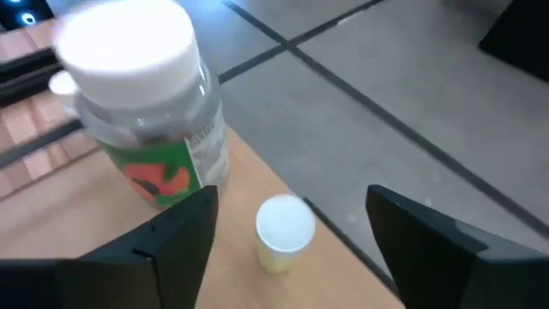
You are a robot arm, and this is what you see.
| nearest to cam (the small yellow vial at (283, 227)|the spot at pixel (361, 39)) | the small yellow vial at (283, 227) |
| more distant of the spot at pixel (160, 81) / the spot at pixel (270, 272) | the spot at pixel (270, 272) |
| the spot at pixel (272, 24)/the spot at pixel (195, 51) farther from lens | the spot at pixel (272, 24) |
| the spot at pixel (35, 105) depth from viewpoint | 40.9 cm |
